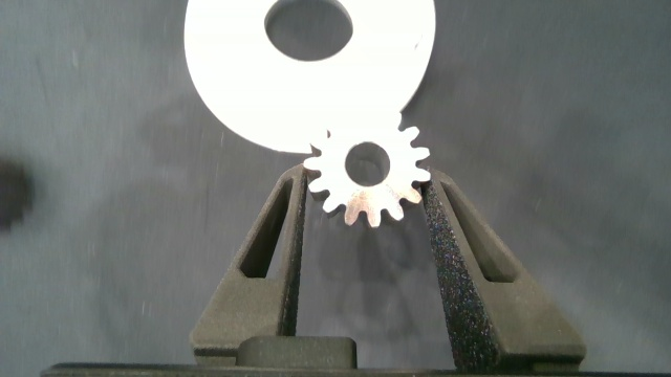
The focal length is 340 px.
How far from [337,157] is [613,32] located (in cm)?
19.6

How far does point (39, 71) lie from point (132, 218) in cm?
10.2

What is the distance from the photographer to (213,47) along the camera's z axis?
0.609 feet

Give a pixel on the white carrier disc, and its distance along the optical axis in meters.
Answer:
(310, 78), 0.183 meters

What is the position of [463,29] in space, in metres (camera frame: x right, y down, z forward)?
(0.074, -0.091, 0.193)

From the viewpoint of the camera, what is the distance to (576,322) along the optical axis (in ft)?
0.581

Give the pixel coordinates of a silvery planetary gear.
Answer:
(368,172)

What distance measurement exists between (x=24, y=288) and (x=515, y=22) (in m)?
0.307

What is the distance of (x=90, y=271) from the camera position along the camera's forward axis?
18.0 centimetres

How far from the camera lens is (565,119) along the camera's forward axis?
188 millimetres

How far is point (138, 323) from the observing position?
0.177 metres

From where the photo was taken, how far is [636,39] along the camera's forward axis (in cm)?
19.3

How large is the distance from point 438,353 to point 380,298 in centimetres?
4.1

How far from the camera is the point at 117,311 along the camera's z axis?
178 millimetres

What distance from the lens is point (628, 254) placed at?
18.0 centimetres

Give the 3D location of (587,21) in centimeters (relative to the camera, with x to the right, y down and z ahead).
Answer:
(14.6, -9.6, 19.4)
